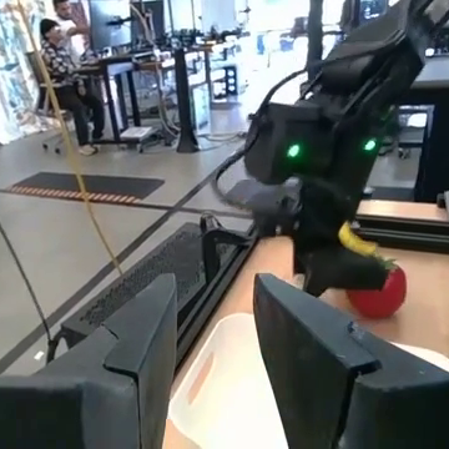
Right or left: which direction should I push the tomato at (377, 304) to close its gap with the photo's centre line? left
Which way, left or right, should a helper shove the tomato at (377, 304), as seen by the camera, so the gap between it and the gripper grows? right
